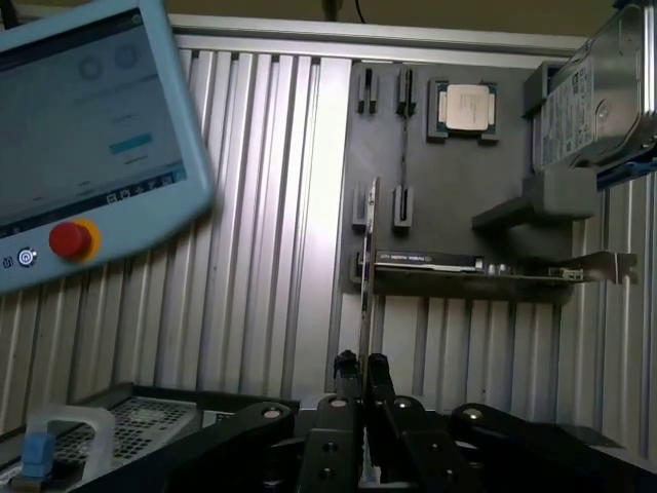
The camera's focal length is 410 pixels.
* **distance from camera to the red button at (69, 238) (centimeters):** 33
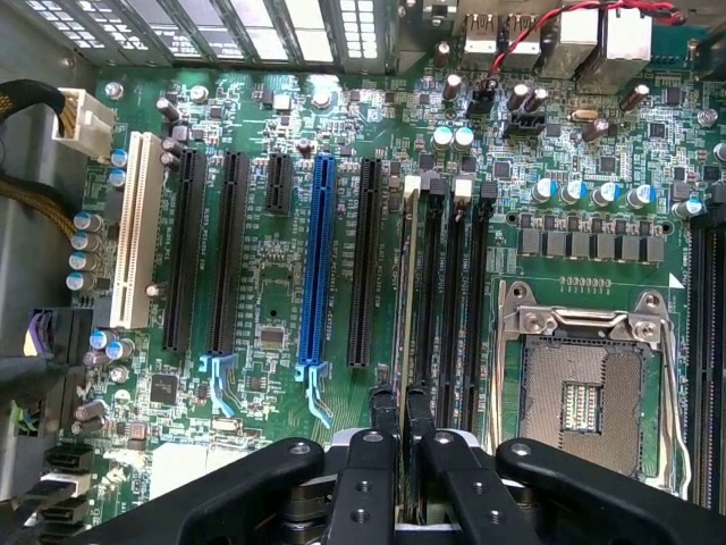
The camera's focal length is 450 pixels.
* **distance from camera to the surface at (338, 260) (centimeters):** 20
